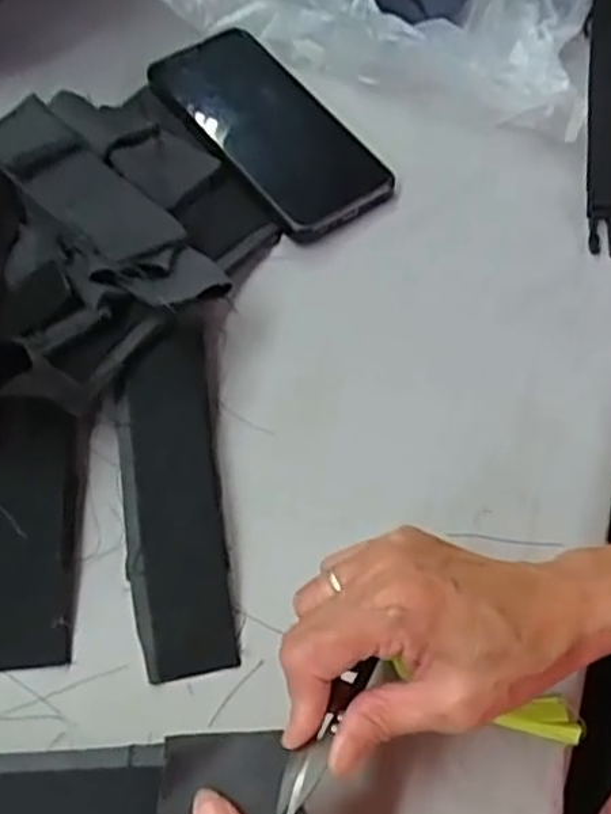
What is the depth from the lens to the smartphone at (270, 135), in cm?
48.7
